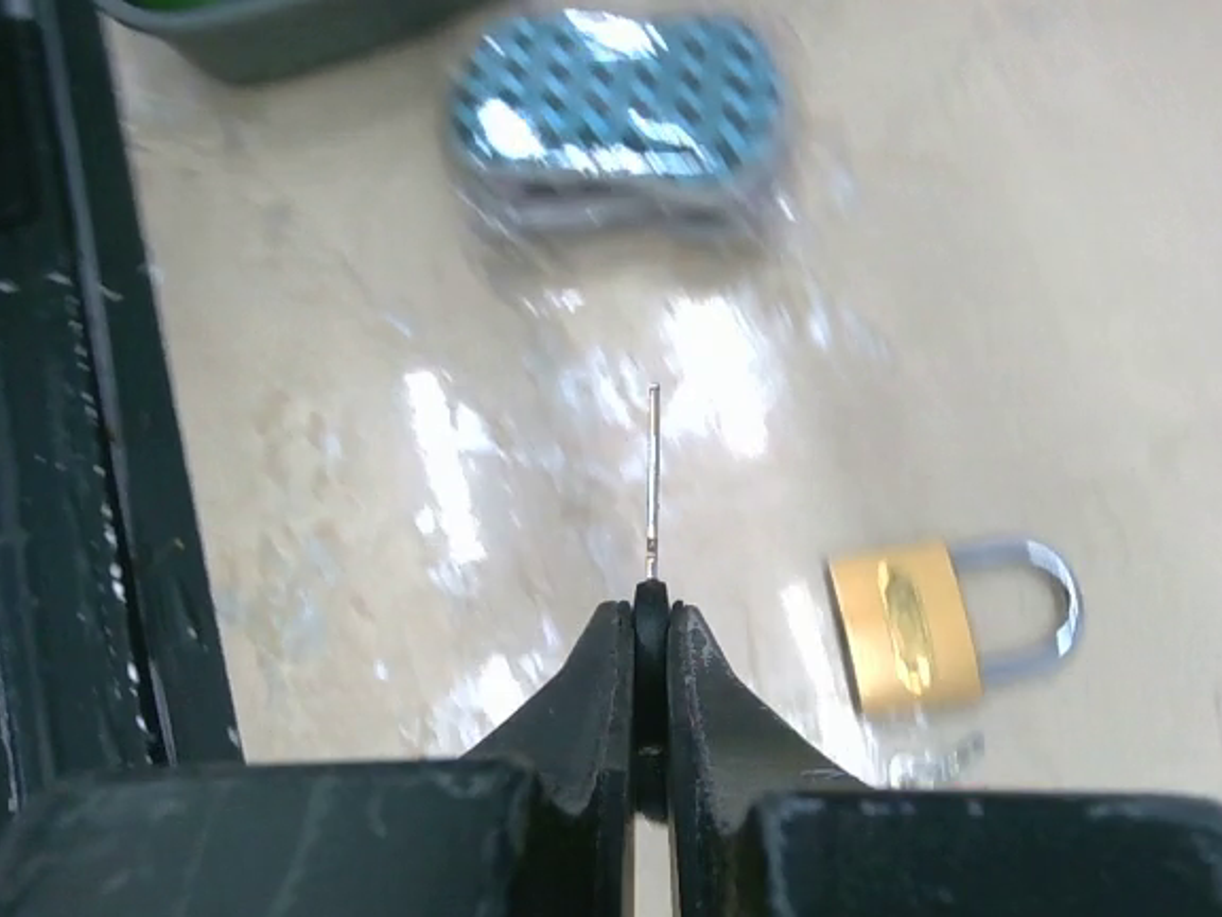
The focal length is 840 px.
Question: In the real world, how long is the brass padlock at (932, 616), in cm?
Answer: 10.4cm

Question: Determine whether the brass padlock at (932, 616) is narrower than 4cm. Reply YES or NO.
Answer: NO

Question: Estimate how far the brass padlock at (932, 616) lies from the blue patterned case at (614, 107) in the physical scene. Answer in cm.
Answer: 25.3cm

